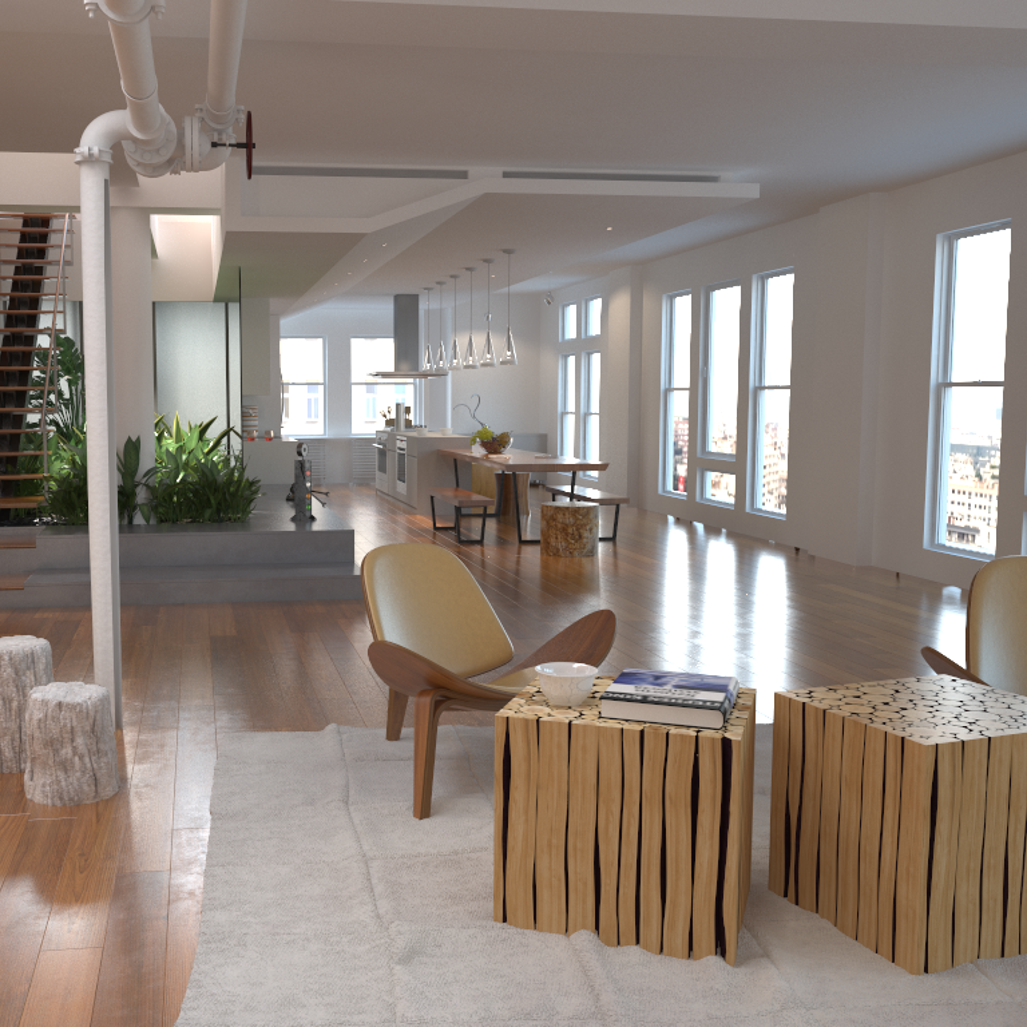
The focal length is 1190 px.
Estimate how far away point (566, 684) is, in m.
2.845
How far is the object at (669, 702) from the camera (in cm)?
283.6
